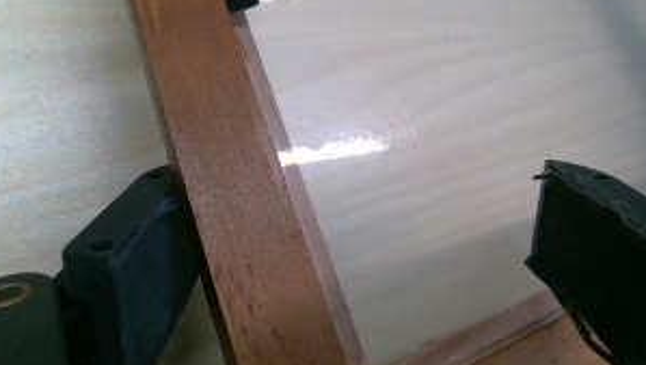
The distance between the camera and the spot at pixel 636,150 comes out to 21.2 centimetres.
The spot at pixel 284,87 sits 14.2 centimetres from the camera.
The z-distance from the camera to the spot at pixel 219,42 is 9.0 centimetres.
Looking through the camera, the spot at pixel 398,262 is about 14.0 centimetres away.
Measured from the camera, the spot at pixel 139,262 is 6.7 centimetres away.
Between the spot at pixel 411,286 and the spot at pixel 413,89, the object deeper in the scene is the spot at pixel 413,89.
